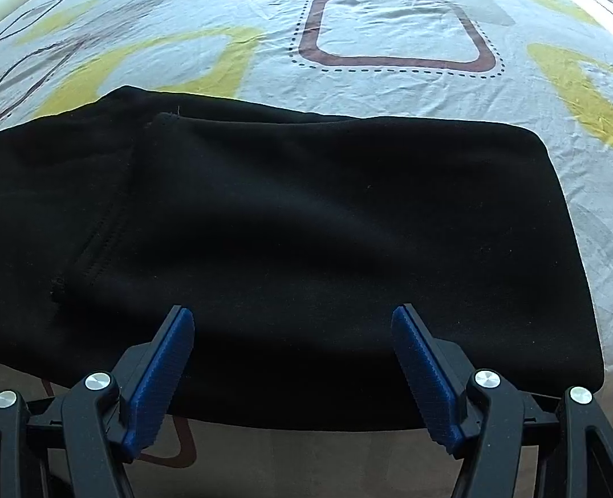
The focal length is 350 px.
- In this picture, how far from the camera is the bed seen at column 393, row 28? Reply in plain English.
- From the lens, the bed seen at column 393, row 28 is about 12.7 inches away.
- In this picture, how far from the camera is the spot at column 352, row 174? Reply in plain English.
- From the lens, the spot at column 352, row 174 is about 7.0 inches away.
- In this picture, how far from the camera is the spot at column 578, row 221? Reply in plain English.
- From the lens, the spot at column 578, row 221 is about 7.2 inches away.
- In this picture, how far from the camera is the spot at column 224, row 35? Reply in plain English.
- From the lens, the spot at column 224, row 35 is about 13.1 inches away.
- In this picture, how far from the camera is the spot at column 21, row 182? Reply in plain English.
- From the lens, the spot at column 21, row 182 is about 8.2 inches away.
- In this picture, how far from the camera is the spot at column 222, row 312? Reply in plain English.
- From the lens, the spot at column 222, row 312 is about 5.6 inches away.
